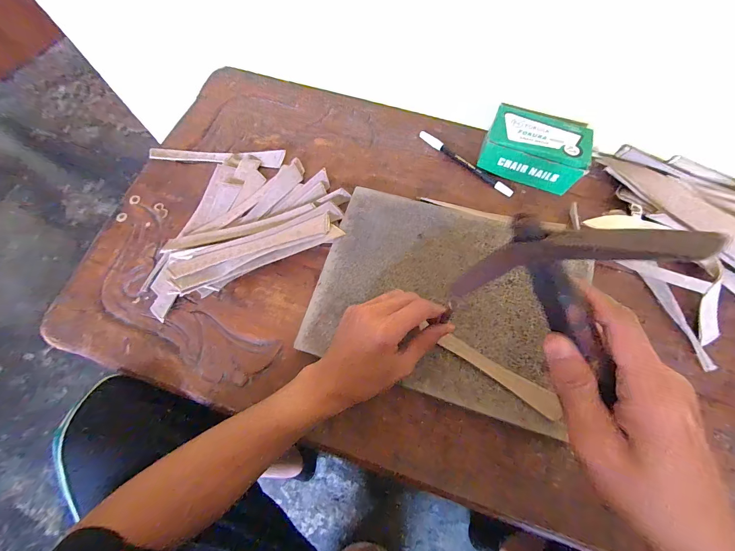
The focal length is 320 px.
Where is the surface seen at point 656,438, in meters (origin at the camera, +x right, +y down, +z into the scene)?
(0.141, 0.080, 0.157)

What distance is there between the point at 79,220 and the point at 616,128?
138.3 centimetres

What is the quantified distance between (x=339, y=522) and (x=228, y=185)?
656 millimetres

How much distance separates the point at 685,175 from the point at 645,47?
44.6 centimetres

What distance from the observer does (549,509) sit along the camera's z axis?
29.9cm

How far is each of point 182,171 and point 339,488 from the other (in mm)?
644

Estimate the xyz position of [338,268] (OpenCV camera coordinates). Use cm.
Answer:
(-3.3, -0.8, 36.9)

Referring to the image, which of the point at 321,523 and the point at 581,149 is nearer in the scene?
the point at 581,149

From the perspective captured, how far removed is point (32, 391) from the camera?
0.727 metres

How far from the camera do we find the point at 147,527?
253 millimetres

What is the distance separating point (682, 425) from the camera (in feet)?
0.511

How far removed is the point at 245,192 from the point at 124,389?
0.265m

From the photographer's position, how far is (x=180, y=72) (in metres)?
0.805

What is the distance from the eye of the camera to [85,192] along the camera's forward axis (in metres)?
0.894

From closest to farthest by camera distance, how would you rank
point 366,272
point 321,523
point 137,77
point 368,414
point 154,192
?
point 368,414 → point 366,272 → point 154,192 → point 321,523 → point 137,77

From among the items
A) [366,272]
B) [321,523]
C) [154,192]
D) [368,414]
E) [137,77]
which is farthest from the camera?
[137,77]

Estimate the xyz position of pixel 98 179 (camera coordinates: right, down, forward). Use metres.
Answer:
(-0.769, -0.275, 0.918)

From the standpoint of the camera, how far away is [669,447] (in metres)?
0.157

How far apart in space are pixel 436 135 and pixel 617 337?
14.58 inches

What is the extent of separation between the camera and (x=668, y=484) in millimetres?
157

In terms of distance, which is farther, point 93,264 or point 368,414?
point 93,264

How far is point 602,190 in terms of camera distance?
41.6 cm

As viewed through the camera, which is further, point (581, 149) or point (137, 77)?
point (137, 77)
